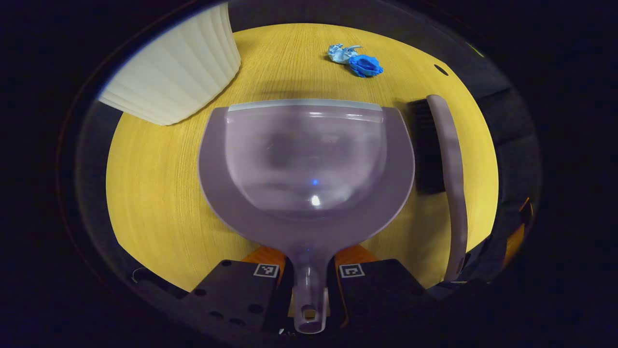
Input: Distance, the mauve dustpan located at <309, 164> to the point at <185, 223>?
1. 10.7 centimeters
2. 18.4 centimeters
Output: 2
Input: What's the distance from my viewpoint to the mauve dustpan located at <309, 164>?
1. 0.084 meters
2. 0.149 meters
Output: 2
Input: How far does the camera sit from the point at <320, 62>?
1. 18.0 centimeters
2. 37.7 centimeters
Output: 1
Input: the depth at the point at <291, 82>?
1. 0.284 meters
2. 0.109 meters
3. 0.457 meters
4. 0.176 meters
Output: 4
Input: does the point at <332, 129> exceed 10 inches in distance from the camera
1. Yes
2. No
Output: 2
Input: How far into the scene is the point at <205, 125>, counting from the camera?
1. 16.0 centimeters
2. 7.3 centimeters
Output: 1
